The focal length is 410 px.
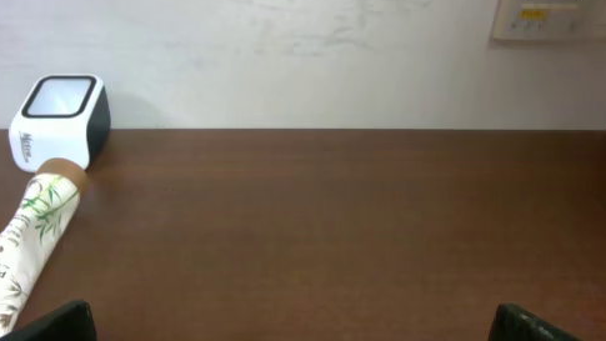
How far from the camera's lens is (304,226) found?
41.5cm

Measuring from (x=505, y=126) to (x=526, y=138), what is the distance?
0.038m

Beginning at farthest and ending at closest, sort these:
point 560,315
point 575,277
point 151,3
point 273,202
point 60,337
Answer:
point 151,3 → point 273,202 → point 575,277 → point 560,315 → point 60,337

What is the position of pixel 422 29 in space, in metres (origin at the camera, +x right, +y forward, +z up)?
(0.173, 0.591, 0.204)

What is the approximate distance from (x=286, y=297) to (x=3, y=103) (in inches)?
21.38

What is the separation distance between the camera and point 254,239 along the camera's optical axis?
15.43 inches

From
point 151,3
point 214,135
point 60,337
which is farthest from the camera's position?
point 214,135

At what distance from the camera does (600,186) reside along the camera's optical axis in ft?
1.711

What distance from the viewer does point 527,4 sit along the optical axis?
584 millimetres

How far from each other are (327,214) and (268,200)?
2.76 inches

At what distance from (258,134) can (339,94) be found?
139 millimetres

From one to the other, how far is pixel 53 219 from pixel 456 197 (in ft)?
1.385

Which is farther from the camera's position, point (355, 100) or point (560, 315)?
point (355, 100)

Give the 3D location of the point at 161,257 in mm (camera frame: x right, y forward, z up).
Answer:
(-128, 362, -79)

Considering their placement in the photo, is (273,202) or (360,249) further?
(273,202)

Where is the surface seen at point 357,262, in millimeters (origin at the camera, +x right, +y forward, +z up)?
(50, 370, -84)

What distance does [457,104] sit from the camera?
0.652m

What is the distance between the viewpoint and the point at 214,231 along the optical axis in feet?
1.309

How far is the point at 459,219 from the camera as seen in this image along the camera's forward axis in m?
0.441

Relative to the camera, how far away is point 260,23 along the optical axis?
0.566 meters

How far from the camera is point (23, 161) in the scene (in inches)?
18.77

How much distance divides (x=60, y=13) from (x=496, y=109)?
662mm
